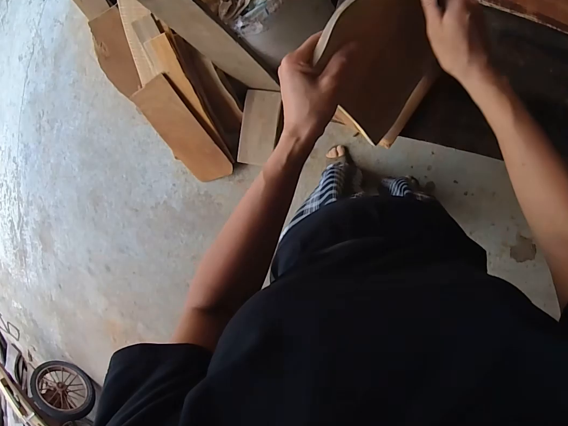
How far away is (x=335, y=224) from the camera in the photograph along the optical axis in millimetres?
397

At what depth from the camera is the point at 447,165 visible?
3.848ft

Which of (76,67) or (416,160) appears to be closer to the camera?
(416,160)

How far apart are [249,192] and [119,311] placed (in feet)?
6.030

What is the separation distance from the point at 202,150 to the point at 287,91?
39.26 inches

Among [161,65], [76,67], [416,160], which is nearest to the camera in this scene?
[161,65]

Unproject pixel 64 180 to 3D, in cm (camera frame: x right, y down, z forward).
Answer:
(-136.8, -14.5, 170.8)

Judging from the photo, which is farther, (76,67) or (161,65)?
(76,67)

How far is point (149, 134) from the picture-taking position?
1453 mm

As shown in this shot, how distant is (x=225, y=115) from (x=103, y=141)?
31.87 inches

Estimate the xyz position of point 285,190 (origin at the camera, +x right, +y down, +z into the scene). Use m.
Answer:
(0.001, -0.023, 0.344)

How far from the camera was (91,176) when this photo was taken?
5.259 ft

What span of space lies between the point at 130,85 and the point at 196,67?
1.429 ft

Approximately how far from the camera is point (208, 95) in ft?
3.656

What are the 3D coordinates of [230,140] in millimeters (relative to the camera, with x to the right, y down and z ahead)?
(-214, -276, 1277)

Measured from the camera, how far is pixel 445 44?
0.273 metres

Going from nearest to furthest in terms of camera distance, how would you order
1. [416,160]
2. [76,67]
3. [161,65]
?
[161,65]
[416,160]
[76,67]

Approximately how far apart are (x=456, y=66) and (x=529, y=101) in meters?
0.336

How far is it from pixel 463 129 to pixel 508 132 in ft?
0.830

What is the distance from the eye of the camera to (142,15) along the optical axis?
0.882m

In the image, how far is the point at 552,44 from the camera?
1.316 feet

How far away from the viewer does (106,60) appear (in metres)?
1.179
